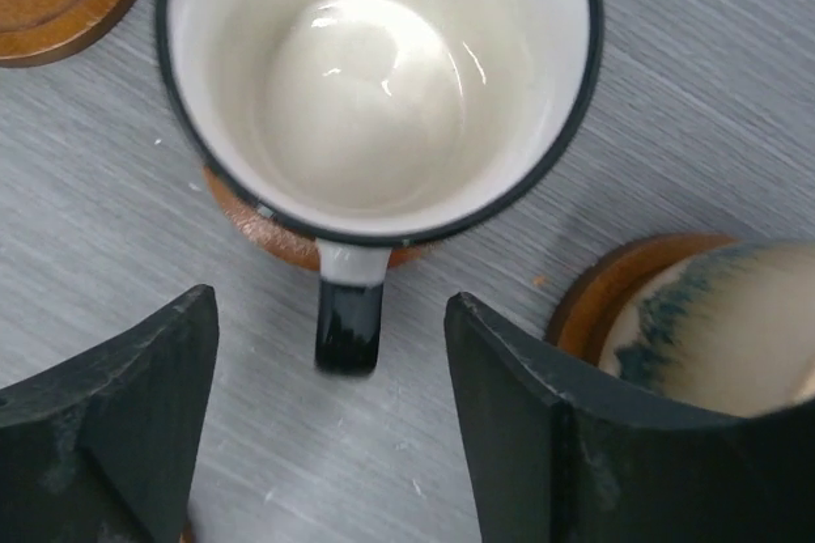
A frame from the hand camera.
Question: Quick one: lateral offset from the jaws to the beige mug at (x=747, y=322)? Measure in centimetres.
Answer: Estimate: 10.0 cm right.

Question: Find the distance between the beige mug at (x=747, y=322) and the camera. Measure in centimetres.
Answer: I'd say 13.4 cm.

